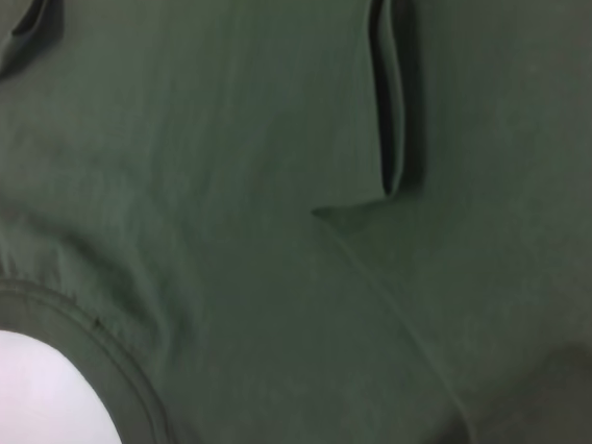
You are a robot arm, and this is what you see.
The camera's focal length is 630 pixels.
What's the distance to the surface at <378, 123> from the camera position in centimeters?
22.0
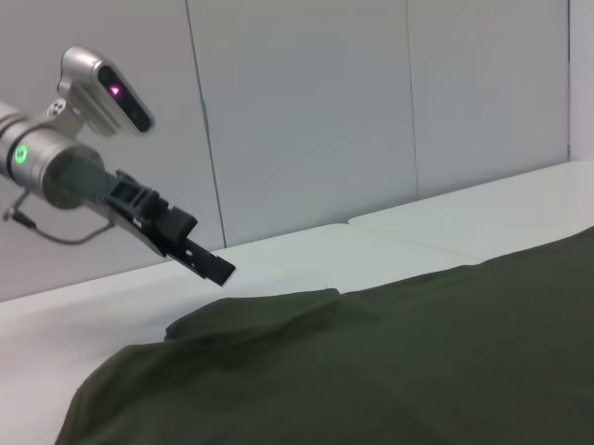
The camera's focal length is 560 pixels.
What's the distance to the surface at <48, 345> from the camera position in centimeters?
58.4
